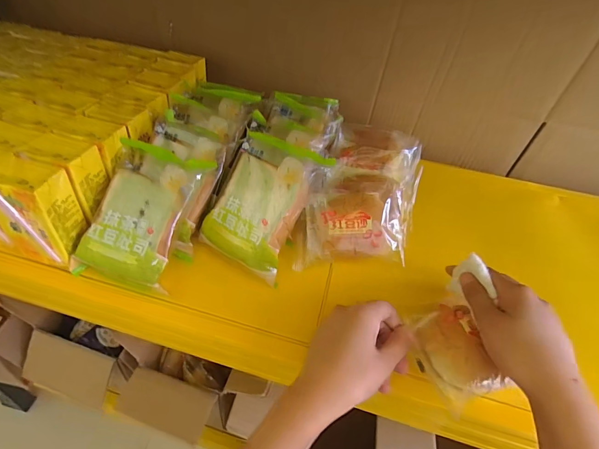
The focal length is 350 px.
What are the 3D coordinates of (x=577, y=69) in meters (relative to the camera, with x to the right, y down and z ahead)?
(0.366, -0.206, 0.498)

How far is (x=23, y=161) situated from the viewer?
0.321m

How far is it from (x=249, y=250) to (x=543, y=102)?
0.479 m

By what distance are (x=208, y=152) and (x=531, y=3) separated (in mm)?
430

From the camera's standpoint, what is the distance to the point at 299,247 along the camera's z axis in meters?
0.398

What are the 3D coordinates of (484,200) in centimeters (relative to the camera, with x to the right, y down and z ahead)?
(31.2, -4.1, 62.6)

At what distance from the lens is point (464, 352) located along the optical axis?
302 millimetres

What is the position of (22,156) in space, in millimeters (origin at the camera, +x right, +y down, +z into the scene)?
(-277, -68, 324)

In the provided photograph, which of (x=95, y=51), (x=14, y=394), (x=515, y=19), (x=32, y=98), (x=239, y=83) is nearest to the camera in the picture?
(x=32, y=98)

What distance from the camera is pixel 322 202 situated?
39.4 centimetres

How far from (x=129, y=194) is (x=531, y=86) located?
0.549 m

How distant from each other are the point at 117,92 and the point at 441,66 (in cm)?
45.4

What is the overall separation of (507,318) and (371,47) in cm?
42.8

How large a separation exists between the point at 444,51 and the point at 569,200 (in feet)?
0.956

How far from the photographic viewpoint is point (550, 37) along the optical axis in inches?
18.49

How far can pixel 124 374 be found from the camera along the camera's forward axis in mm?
500

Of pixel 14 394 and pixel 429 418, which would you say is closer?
pixel 429 418

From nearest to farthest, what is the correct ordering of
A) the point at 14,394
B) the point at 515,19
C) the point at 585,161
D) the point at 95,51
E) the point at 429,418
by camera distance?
the point at 429,418
the point at 515,19
the point at 95,51
the point at 585,161
the point at 14,394

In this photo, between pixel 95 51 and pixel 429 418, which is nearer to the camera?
pixel 429 418

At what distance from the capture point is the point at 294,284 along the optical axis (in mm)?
396

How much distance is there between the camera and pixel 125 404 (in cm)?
46.3

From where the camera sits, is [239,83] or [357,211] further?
[239,83]

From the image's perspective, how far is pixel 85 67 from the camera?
1.550 ft
